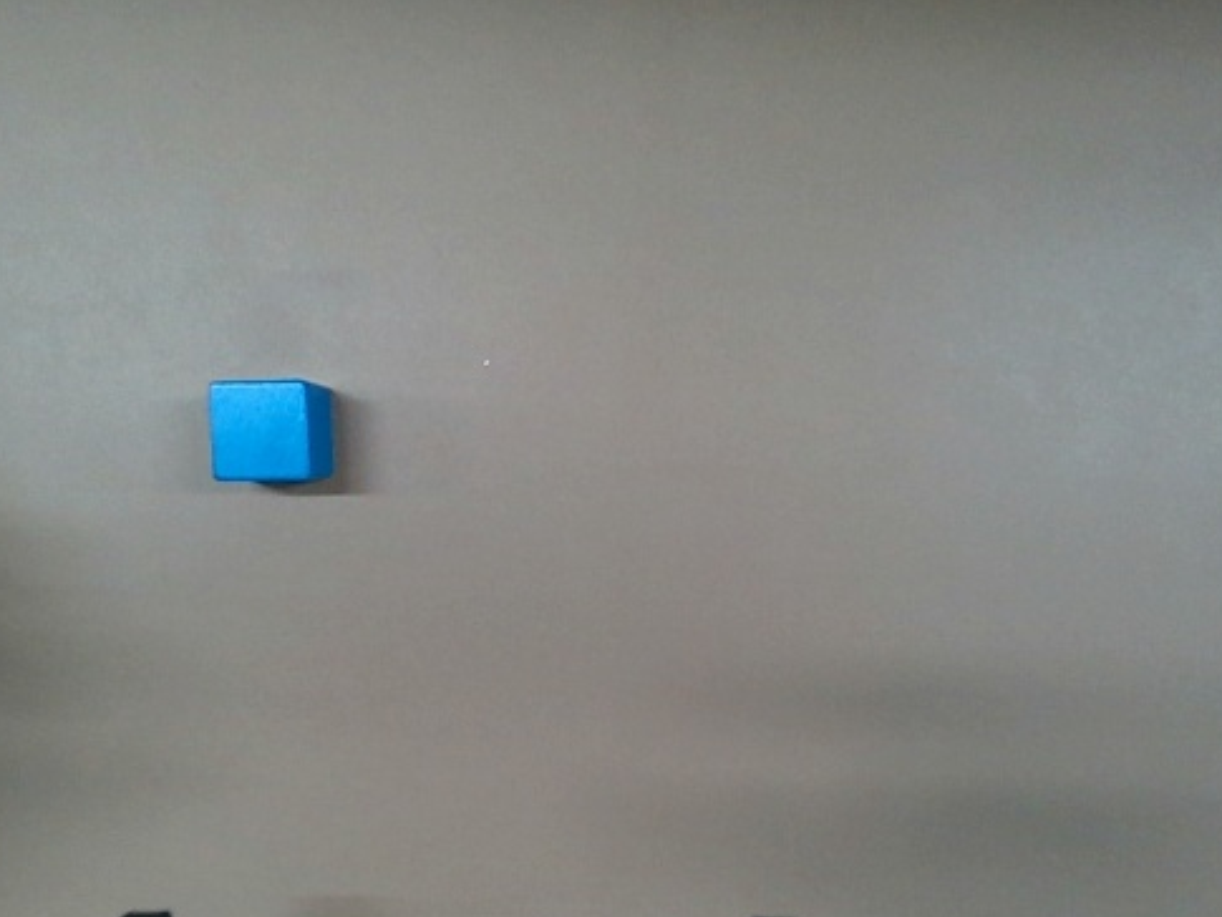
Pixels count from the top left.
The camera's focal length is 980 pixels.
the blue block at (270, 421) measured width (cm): 5.8
